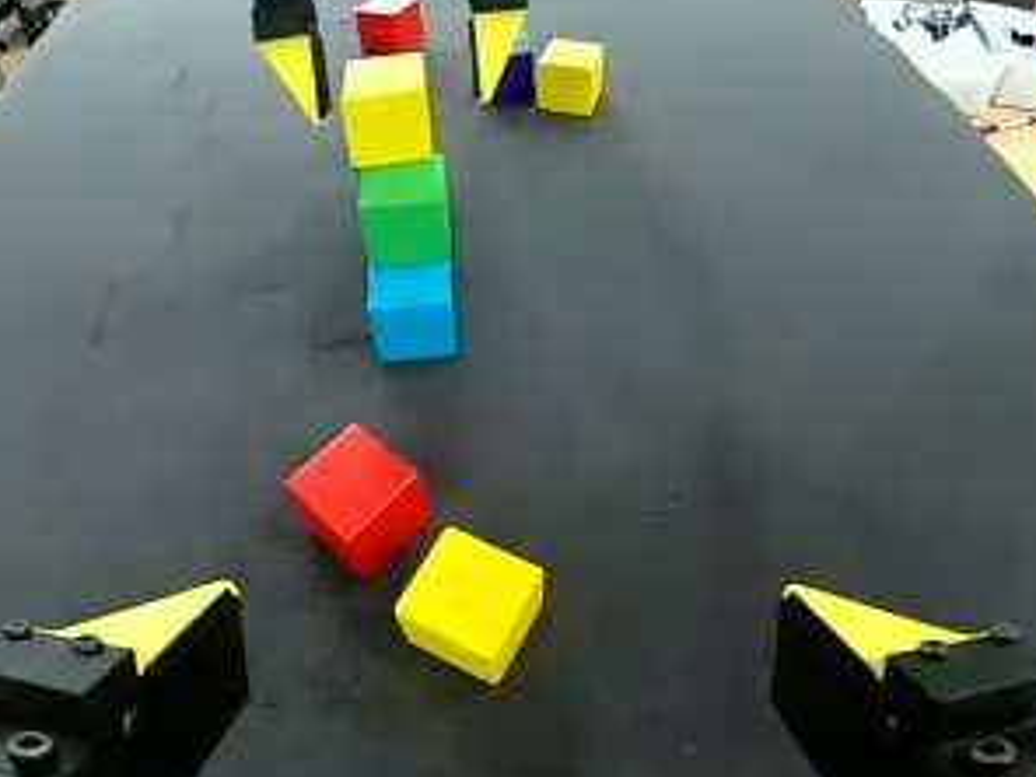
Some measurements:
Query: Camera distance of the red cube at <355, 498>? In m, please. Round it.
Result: ~0.21m
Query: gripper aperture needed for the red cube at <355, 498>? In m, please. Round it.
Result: ~0.04m
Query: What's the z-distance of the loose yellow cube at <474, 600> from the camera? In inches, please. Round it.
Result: ~8in
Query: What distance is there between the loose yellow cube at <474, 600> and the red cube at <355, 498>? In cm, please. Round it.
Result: ~5cm
